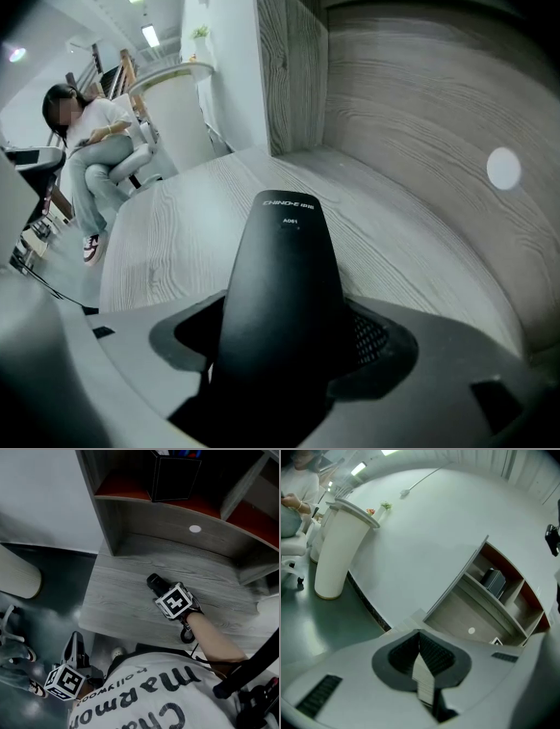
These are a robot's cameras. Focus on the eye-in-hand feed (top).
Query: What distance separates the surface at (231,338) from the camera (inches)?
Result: 2.5 inches
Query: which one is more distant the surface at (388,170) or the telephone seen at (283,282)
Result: the surface at (388,170)
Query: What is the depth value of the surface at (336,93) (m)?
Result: 0.205 metres
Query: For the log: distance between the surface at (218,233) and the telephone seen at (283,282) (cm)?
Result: 10.7 centimetres
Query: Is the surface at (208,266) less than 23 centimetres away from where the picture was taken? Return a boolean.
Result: true
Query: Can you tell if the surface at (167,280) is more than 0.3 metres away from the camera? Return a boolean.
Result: false
